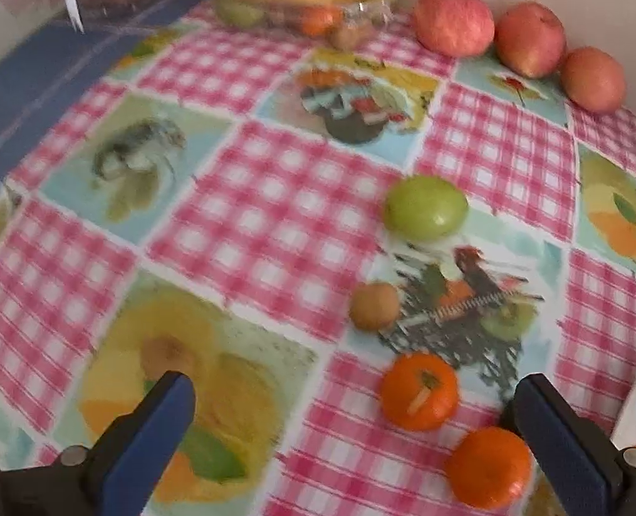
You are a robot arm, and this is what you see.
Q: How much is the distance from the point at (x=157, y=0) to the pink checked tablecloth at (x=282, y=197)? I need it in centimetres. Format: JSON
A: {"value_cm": 37.7}
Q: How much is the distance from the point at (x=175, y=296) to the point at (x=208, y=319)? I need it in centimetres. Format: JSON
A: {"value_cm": 2.5}
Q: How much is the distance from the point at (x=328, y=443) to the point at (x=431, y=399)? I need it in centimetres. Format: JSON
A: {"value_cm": 5.6}
